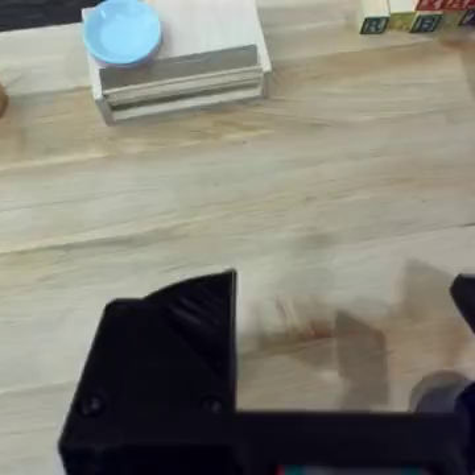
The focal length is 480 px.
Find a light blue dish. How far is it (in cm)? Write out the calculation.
Location: (120, 34)
Edge pixels: (83, 33), (161, 33)
Span in the image = 161 − 83 = 78 px
True span ≈ 8.0 cm
Distance from the camera = focal length × true span / span in the image = 480 × 8.0 / 78 = 49.2 cm
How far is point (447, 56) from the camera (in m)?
0.566
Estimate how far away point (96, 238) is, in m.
0.499
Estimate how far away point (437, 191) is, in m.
0.519
